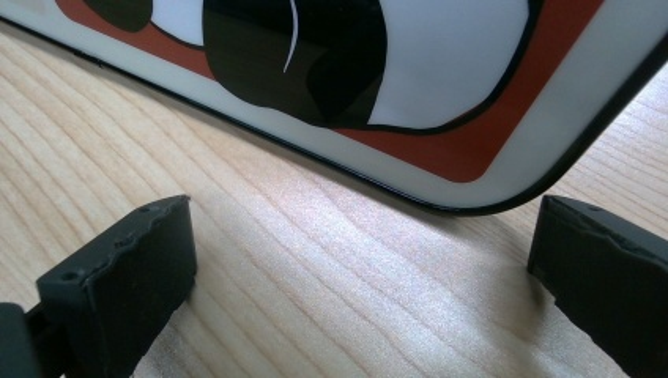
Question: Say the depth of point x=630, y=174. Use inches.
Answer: Estimated at 4 inches.

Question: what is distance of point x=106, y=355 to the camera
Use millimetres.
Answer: Estimated at 54 millimetres.

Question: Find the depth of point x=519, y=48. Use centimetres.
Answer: 6 centimetres, roughly.

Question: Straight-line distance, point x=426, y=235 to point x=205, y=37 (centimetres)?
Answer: Just about 8 centimetres.

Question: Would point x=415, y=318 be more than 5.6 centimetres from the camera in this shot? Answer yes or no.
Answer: Yes

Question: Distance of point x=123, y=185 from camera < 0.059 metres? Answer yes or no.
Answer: No

